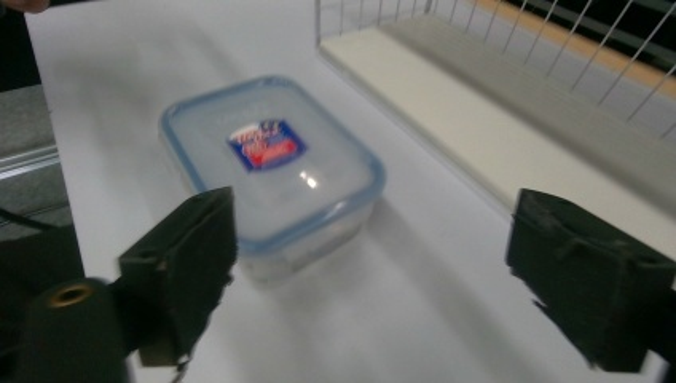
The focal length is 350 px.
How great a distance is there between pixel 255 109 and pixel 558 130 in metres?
0.235

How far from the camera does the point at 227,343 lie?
0.171 m

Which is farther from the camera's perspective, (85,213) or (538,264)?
(85,213)

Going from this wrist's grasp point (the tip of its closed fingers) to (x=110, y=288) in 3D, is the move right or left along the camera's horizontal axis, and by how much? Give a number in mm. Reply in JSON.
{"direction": "left", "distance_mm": 49}

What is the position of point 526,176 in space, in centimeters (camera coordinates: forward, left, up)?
(23.9, -13.1, 1.0)

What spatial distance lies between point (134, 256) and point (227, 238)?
0.95 inches

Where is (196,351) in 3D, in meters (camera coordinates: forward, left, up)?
(0.168, 0.068, -0.078)

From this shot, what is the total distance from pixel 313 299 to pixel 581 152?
22.6 centimetres

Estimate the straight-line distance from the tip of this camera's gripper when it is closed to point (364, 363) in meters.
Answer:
0.096

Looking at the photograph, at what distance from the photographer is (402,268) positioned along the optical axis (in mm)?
203

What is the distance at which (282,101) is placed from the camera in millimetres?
219

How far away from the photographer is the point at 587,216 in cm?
7.7

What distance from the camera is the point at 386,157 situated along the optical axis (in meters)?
0.266

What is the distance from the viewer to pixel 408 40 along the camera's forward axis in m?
0.361

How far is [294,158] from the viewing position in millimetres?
185

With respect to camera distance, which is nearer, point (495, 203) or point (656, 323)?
point (656, 323)

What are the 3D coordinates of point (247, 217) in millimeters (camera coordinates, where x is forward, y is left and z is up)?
(160, 41, -12)

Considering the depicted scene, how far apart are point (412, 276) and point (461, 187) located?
0.084m

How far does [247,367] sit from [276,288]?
4.2 cm

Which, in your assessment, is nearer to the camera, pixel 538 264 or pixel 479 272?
pixel 538 264

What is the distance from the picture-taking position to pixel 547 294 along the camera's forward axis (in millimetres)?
75

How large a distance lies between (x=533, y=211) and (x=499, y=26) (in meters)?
0.395

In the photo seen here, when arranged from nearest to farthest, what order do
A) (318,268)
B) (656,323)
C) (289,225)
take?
1. (656,323)
2. (289,225)
3. (318,268)

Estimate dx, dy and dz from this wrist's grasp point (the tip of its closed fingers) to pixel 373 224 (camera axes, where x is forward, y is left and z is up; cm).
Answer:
(11.1, -1.5, -1.5)

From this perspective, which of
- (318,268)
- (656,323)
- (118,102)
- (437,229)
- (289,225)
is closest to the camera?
(656,323)

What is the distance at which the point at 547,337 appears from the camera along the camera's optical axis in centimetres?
18.1

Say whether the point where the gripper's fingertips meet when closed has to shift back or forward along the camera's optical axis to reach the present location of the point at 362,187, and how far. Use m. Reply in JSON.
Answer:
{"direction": "forward", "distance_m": 0.064}
